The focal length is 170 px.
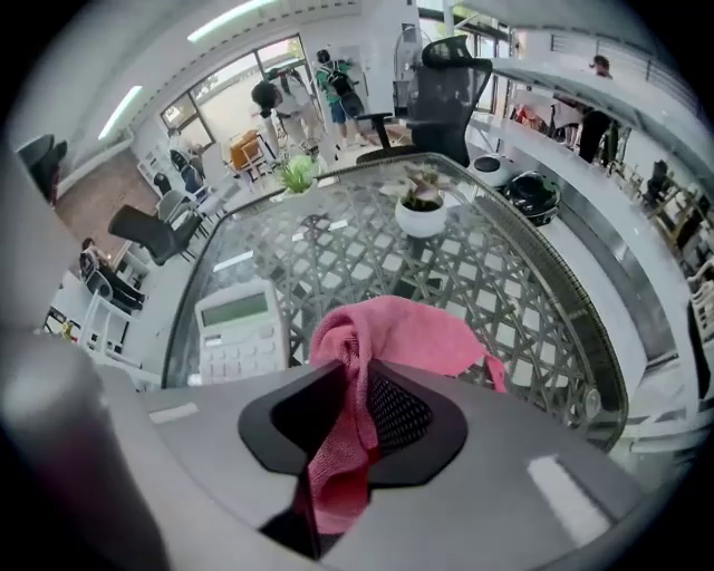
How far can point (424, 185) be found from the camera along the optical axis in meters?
0.153

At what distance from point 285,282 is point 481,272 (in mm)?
260

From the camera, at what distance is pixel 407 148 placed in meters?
0.905

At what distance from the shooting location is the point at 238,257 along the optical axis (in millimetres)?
280

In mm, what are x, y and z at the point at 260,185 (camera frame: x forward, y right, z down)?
(2348, -1621, -1561)

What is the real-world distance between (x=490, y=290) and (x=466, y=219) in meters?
0.128

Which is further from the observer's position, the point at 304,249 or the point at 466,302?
the point at 304,249

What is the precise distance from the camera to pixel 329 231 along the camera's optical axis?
0.883 feet

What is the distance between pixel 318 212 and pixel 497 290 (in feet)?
1.024

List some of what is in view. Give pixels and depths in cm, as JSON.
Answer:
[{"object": "cloth", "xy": [384, 334], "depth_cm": 11.9}, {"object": "calculator", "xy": [239, 329], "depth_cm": 15.1}]

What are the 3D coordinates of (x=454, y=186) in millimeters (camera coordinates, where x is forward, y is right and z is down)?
(278, 190, -182)

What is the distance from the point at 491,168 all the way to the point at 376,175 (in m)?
1.076

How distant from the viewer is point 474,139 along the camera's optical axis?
126.5 centimetres

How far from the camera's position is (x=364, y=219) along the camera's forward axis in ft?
0.887

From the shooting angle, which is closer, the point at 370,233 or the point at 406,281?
the point at 406,281

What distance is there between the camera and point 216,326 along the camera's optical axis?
6.14 inches

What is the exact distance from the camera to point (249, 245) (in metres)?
0.292

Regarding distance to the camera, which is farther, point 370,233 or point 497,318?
point 370,233
